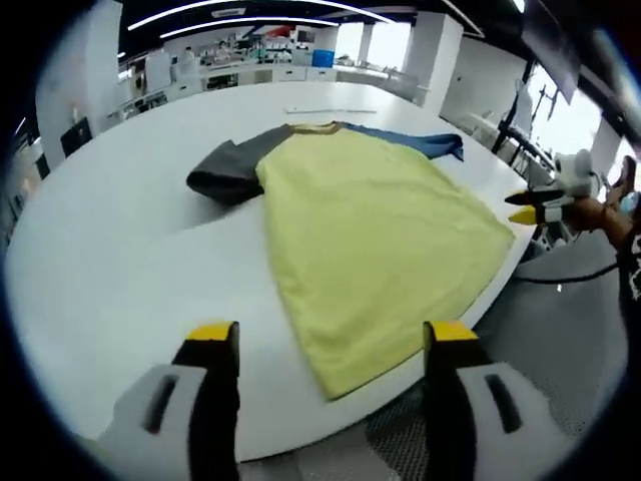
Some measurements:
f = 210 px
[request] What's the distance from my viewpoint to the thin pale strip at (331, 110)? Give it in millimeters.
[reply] around 539 mm
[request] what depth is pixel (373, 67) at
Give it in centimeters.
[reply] around 390.9 cm
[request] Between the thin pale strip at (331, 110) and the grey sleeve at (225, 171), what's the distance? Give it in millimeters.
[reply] around 442 mm
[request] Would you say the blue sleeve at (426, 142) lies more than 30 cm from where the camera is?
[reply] yes
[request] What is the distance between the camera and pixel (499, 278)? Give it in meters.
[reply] around 0.212 m
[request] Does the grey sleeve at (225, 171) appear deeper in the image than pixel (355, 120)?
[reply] no
